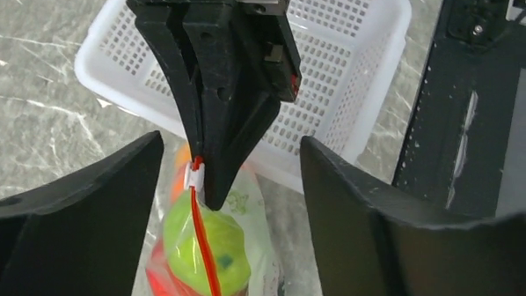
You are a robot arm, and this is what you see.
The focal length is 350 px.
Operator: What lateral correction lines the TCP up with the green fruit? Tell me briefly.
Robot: 0.2 inches to the left, roughly.
